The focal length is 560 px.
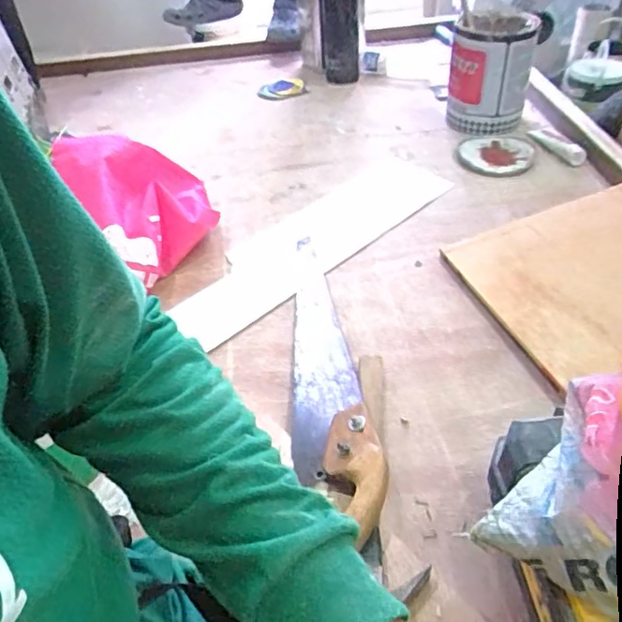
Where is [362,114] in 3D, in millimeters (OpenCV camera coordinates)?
(124, -476, 1366)

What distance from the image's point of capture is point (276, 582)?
0.918 ft

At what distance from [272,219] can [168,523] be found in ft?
2.508

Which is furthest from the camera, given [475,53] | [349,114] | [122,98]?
[122,98]

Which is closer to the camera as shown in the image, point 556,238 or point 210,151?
point 556,238

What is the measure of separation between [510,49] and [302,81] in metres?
0.573

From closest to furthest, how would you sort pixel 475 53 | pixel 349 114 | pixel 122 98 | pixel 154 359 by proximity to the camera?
pixel 154 359 → pixel 475 53 → pixel 349 114 → pixel 122 98

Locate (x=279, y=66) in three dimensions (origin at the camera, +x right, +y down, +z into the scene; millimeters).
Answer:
(-89, -695, 1606)

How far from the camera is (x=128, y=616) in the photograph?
32.7 cm

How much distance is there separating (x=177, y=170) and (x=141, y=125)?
488mm

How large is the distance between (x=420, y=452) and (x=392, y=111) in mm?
965

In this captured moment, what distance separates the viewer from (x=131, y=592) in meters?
0.336

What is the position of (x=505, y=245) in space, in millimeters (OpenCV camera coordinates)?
(305, -102, 884)

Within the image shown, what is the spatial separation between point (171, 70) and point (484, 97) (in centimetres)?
90.9

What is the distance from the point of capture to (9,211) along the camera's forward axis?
0.702 ft

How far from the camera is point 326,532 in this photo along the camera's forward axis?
29.0 centimetres

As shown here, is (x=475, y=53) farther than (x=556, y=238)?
Yes

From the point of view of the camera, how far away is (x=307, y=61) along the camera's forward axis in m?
1.602

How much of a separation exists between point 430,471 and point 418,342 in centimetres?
20.0

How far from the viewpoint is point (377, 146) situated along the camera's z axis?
4.027 feet

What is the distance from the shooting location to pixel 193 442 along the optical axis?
0.319 meters

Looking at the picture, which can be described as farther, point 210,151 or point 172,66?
point 172,66

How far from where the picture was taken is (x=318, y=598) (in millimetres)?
269
